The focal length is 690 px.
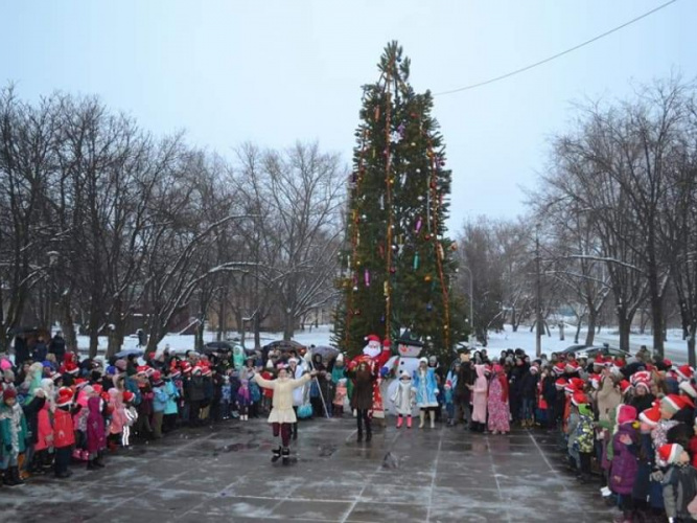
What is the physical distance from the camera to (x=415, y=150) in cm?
1957

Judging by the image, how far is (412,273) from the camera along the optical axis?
1918 cm

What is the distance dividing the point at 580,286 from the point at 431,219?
96.9 feet

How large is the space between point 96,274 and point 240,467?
50.3 feet

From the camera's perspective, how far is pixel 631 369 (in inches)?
516

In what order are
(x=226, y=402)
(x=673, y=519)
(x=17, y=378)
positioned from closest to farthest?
(x=673, y=519) < (x=17, y=378) < (x=226, y=402)

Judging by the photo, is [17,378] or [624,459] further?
[17,378]

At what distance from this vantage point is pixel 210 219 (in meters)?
36.0

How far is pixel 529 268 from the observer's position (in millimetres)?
46016

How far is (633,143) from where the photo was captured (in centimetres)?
2996

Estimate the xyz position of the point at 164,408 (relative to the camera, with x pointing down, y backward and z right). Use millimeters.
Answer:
(3054, -14370, -3824)

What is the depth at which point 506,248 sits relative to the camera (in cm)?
7737

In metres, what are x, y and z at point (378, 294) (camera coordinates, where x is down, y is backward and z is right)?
(0.93, -19.33, 0.85)

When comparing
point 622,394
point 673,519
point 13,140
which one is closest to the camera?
point 673,519

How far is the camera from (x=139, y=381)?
45.2 feet

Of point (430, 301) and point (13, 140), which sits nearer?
point (430, 301)

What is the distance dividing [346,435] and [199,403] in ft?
12.1

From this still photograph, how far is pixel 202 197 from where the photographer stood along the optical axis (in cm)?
3637

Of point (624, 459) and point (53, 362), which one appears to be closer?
point (624, 459)

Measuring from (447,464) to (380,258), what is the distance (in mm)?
8536

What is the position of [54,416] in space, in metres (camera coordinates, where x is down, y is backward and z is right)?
(2.39, -10.65, -4.52)

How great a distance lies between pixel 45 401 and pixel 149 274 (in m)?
19.6

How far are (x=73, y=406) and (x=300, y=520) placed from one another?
475 centimetres
